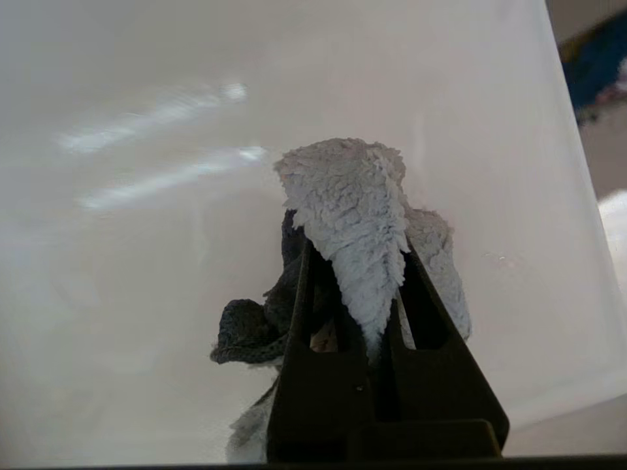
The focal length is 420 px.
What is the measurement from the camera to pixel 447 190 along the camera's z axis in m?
0.239

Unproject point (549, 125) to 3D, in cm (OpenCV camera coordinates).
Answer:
(13.3, -6.2, 23.3)

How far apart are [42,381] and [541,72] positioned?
342 mm

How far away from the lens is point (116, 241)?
0.807 feet

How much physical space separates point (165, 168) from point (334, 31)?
12.1 centimetres

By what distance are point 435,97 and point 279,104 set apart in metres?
0.087

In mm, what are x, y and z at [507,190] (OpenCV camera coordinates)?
(111, -26, 238)

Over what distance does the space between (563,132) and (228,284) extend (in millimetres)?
211

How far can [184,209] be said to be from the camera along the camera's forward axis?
244 mm

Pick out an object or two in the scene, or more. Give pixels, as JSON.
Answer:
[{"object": "towel", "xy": [356, 196]}]

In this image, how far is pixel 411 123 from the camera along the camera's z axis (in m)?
0.236

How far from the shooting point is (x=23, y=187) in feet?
0.799

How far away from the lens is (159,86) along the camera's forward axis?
23.6cm

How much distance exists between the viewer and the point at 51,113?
0.783ft

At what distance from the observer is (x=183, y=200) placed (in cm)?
24.3
